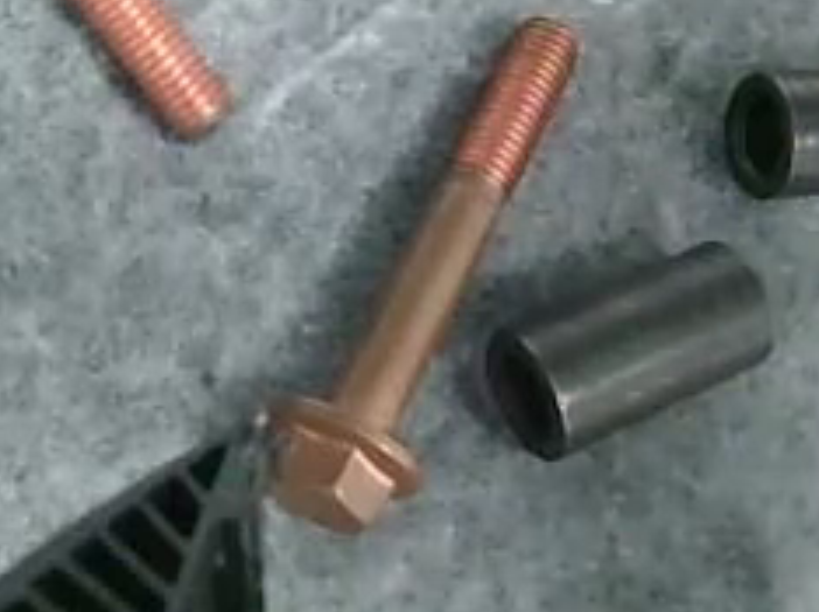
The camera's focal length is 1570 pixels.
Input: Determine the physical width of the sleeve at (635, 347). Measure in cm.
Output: 1.7 cm
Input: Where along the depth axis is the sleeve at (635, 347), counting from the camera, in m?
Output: 0.196 m
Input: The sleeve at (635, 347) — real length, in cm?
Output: 3.8 cm
